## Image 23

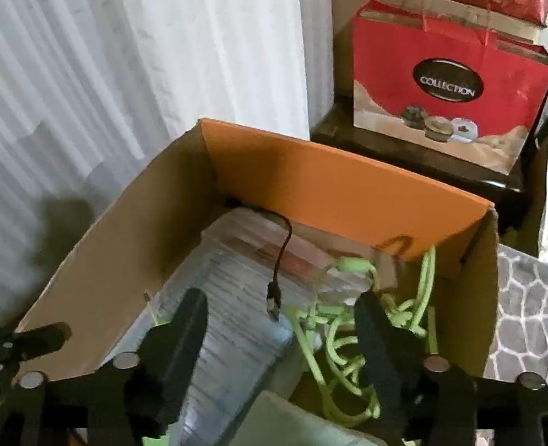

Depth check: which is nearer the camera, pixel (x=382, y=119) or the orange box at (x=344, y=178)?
The orange box at (x=344, y=178).
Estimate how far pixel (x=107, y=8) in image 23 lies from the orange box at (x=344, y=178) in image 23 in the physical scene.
26.4 centimetres.
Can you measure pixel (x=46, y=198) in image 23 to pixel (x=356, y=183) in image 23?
39.5 centimetres.
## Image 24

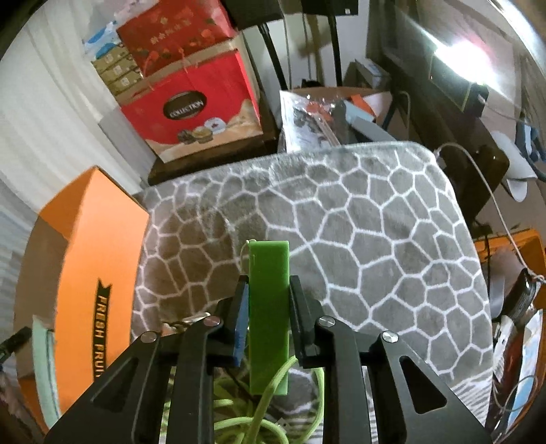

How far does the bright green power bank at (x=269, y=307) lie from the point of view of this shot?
10.3 centimetres.
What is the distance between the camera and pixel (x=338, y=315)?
13.0 centimetres.
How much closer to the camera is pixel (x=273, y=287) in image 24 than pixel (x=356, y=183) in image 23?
12.4 centimetres.
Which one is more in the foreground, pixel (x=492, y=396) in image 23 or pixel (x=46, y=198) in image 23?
Pixel (x=492, y=396) in image 23.
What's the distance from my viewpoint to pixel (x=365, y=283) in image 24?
13.6 centimetres.
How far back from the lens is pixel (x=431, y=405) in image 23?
6.1 centimetres.
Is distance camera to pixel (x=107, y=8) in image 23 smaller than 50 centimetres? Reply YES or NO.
YES.
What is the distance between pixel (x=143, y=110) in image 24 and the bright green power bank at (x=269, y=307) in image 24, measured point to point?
53.8 centimetres.
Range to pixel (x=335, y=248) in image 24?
15.4 centimetres.
